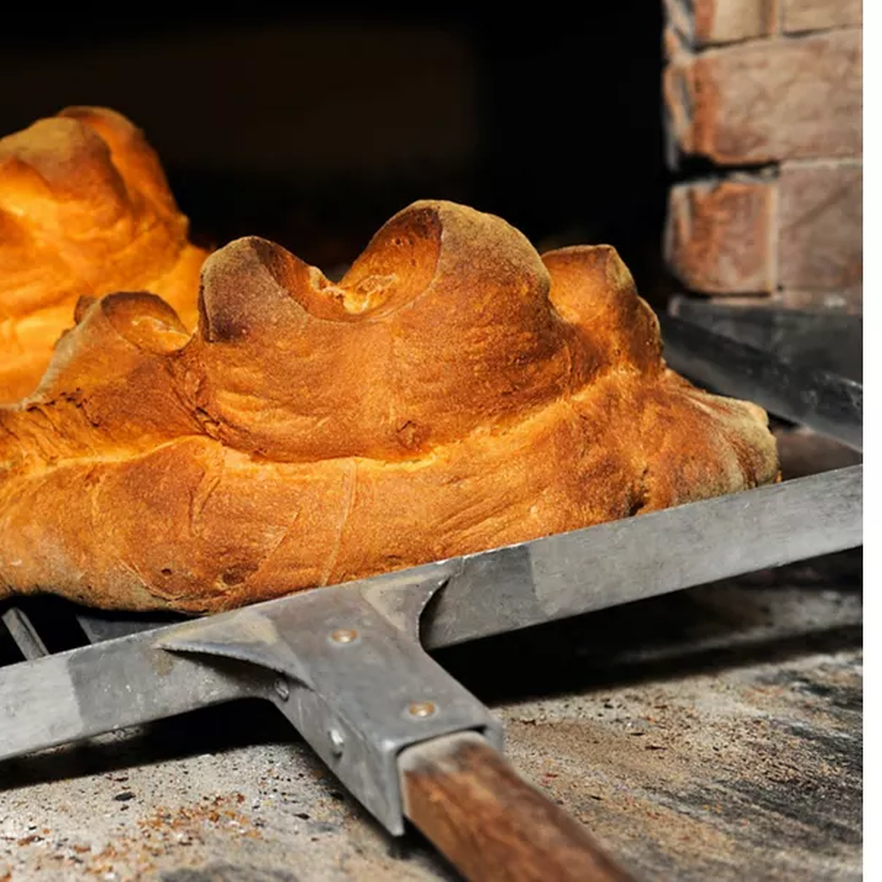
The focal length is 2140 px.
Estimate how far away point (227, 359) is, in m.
0.874
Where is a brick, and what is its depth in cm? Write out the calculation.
Position in the image: (770, 100)
Opposite edges: (666, 111), (862, 89)
Apparent size = √((862 - 666)² + (111 - 89)²) = 197 px
Physical size ≈ 10.6 cm
Depth = focal length · physical size / apparent size = 2140 · 10.6 / 197 = 115.1 cm
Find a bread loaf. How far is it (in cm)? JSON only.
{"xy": [339, 424], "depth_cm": 86.5}
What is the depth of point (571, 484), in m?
0.866
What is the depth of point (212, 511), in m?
0.870
